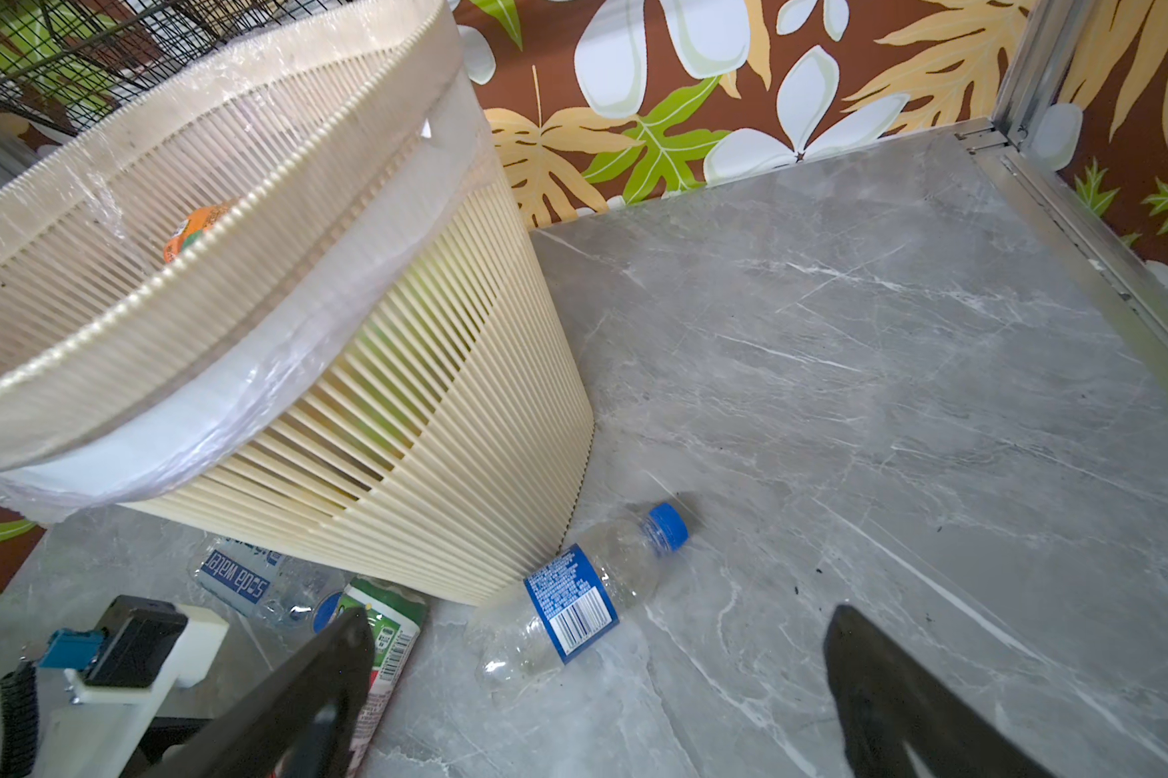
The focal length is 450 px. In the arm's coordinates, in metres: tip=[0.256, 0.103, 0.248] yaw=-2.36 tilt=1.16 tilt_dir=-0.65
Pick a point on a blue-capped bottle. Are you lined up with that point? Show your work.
Blue-capped bottle: pixel (535, 626)
Going straight down, the gripper lands at: (709, 713)
Gap right in the picture ≈ -0.089 m
Gap up in the picture ≈ 0.039 m
Picture right, in the arm's axes = (cos(yaw), sin(yaw)) = (cos(-2.36), sin(-2.36)) = (-0.710, -0.704)
Picture up, in the arm's axes = (-sin(yaw), cos(yaw)) = (0.704, -0.710)
Move = gap right · picture right + gap up · picture up = -0.089 · (-0.710, -0.704) + 0.039 · (0.704, -0.710) = (0.091, 0.035) m
Target = tip + move = (0.256, 0.103) + (0.091, 0.035) = (0.347, 0.138) m
Length of the move = √(0.091² + 0.035²) = 0.097 m
Lined up (within 0.02 m)? 0.097 ≥ 0.02, so no
